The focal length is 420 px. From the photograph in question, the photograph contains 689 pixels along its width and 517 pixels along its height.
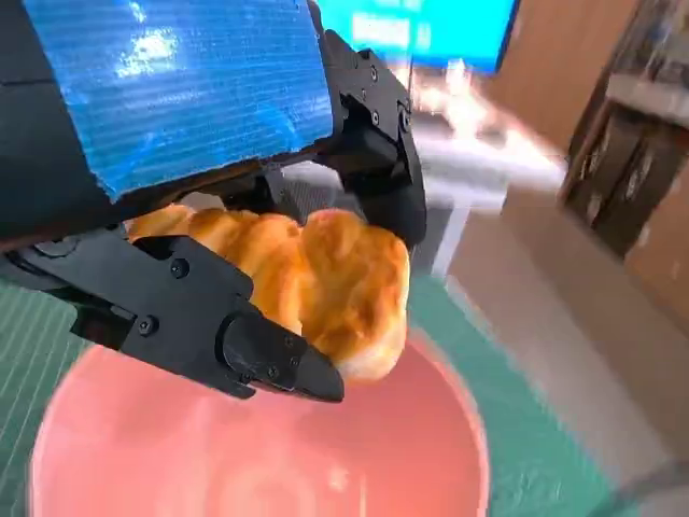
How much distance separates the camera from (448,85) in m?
1.063

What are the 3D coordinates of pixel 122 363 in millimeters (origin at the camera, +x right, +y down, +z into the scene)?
(-106, 49, 201)

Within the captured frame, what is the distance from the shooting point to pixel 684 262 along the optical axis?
1.851 m

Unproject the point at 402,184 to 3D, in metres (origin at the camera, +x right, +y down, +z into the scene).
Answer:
(0.019, -0.024, 0.134)

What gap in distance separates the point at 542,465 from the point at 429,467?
14.4 cm

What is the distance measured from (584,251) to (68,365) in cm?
271.4

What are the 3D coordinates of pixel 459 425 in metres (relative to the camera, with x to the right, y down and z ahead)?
(0.063, 0.090, 0.230)

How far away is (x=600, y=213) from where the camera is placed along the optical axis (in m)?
2.374

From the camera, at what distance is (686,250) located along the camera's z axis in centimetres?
184.4

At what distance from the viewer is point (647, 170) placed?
210.4cm

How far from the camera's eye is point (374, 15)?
89.9cm

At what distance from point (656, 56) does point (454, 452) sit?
118.59 inches

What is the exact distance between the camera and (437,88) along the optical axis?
3.514 ft

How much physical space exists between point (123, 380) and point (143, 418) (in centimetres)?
2.5

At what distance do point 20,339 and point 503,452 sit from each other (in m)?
0.379

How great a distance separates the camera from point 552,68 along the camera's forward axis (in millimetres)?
2737

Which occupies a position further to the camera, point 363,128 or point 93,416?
point 93,416

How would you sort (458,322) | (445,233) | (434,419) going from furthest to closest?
1. (445,233)
2. (458,322)
3. (434,419)

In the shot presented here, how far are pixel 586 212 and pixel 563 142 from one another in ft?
1.995

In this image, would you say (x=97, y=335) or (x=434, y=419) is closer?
(x=97, y=335)

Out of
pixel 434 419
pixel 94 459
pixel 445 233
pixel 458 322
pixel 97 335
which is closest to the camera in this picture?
pixel 97 335

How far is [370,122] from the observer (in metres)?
0.110

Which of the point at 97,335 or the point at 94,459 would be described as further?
the point at 94,459
